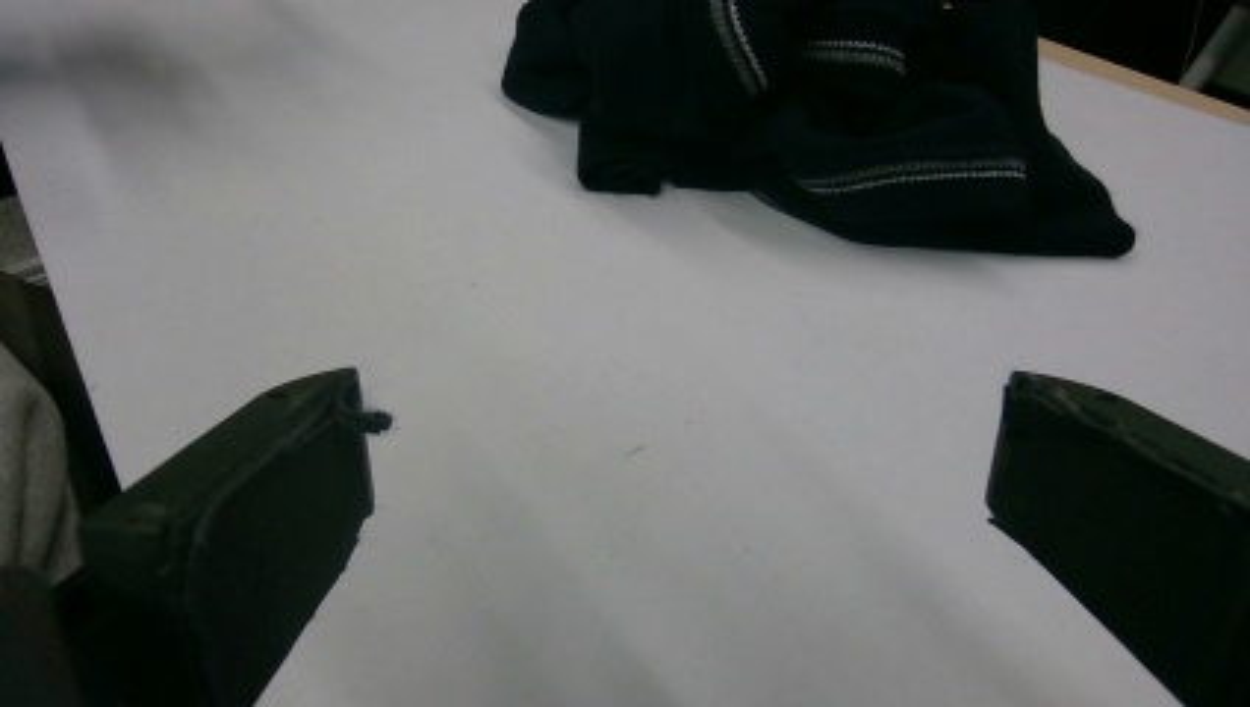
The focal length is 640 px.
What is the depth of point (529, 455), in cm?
18.6
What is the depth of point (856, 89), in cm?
23.8
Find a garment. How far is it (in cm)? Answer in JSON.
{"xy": [823, 110], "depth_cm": 24.4}
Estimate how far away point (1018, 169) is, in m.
0.229
